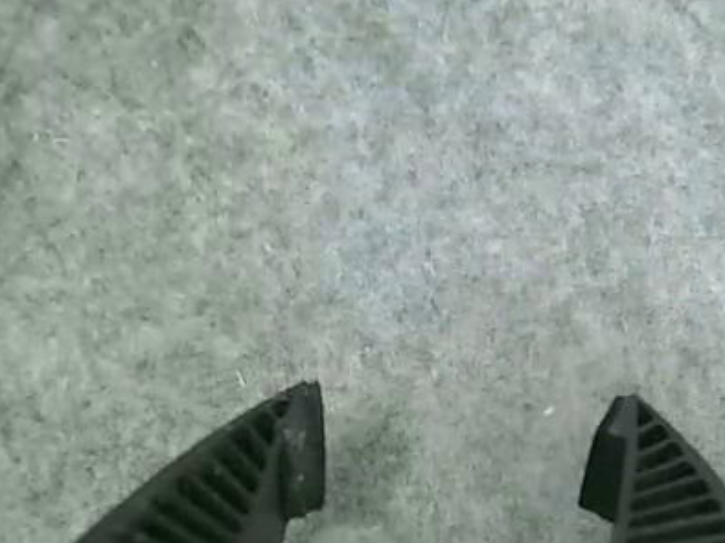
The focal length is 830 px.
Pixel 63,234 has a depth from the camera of 150 mm.
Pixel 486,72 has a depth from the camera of 178 mm.
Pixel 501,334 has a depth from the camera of 164 mm.
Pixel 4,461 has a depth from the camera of 139 mm.
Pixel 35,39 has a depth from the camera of 157 mm.
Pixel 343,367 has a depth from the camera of 155 mm.
